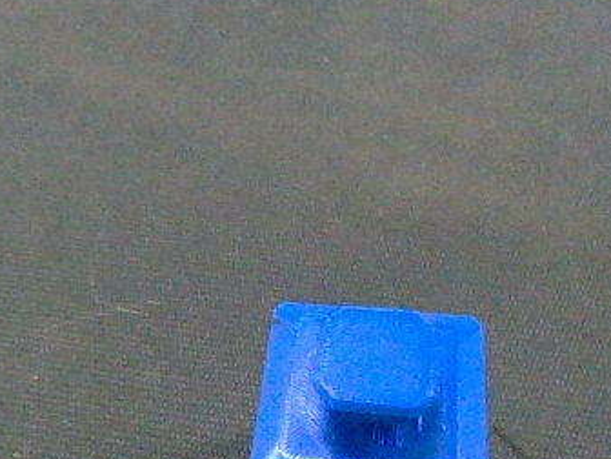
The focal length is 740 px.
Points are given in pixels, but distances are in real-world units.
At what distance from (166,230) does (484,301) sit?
0.370 ft

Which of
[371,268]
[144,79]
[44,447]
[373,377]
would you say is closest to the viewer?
[373,377]

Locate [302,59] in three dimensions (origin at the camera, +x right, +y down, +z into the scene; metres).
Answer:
(-0.002, -0.074, 0.336)

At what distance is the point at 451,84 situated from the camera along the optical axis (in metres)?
0.323

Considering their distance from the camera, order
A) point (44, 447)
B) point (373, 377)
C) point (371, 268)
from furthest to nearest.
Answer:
point (371, 268), point (44, 447), point (373, 377)

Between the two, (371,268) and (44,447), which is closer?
(44,447)

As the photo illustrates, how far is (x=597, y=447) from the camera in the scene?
212mm

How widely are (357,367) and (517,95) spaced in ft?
0.707

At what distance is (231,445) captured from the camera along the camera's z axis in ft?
0.684

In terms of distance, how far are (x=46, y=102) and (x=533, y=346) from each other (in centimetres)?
21.8

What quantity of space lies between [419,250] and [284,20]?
0.491 ft

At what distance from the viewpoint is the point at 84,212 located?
0.271m

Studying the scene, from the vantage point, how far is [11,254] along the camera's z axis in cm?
25.7

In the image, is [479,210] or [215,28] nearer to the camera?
[479,210]

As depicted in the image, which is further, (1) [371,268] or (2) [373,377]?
(1) [371,268]

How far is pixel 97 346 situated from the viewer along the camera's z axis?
0.758 feet

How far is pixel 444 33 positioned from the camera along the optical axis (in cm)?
34.8

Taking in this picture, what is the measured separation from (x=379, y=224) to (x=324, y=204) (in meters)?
0.022

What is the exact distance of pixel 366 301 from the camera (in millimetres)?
246

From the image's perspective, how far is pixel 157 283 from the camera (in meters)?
0.248

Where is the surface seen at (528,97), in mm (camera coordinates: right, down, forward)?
(89, -52, 316)

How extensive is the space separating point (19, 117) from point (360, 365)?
231 millimetres

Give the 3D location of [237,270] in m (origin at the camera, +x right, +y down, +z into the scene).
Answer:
(-0.024, 0.014, 0.252)
